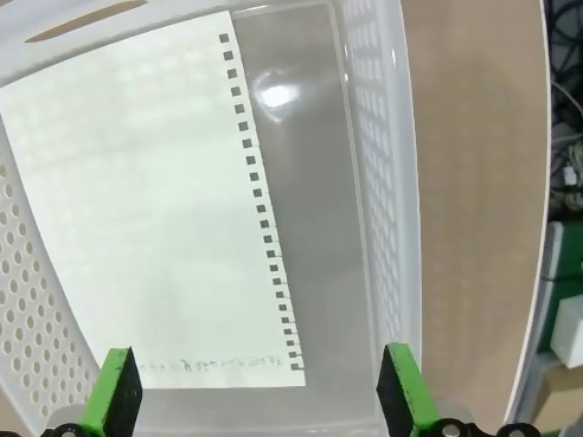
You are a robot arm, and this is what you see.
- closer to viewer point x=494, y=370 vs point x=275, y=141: Point x=275, y=141
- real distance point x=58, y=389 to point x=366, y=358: 7.5 inches
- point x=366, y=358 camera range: 9.7 inches
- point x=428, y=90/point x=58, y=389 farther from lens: Point x=58, y=389
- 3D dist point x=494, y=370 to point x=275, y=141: 8.0 inches
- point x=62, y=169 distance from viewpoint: 8.3 inches
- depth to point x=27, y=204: 8.6 inches
